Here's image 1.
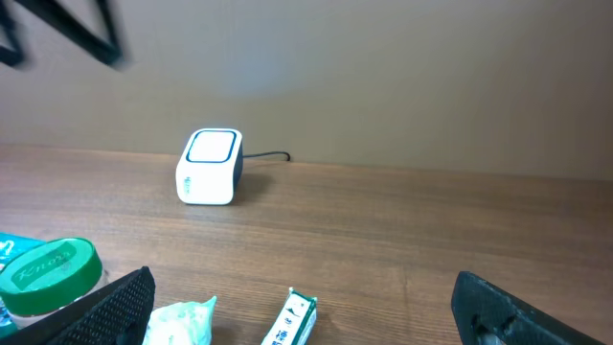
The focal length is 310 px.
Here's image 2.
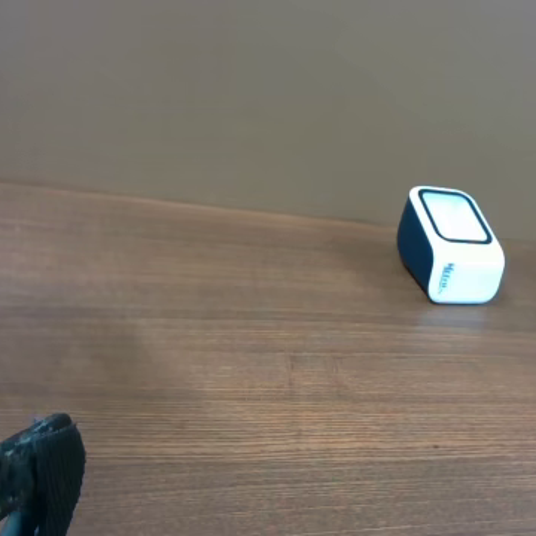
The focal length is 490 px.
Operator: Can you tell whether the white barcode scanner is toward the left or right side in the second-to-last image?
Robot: Left
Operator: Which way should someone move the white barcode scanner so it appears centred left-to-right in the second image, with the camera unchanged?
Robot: Left
